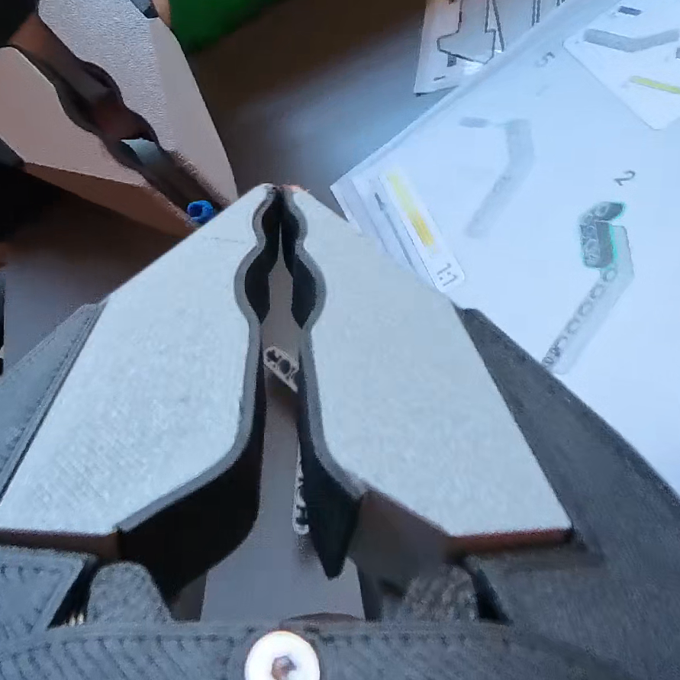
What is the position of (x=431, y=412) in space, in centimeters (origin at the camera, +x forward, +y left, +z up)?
(8.2, -1.1, -0.8)

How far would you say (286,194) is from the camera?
12.7 centimetres

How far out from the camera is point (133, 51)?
16.4cm

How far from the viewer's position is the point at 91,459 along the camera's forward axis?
7.2 centimetres

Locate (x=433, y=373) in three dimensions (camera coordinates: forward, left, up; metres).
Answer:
(0.087, -0.012, -0.003)

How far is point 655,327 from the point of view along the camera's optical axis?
157 mm

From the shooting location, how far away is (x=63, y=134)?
169mm

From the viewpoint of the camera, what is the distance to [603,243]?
176mm

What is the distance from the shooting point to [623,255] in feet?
0.563

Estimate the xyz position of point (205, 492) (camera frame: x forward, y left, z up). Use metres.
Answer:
(0.071, 0.016, -0.016)

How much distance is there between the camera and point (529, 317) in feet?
0.593

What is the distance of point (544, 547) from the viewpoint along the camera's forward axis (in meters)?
0.070
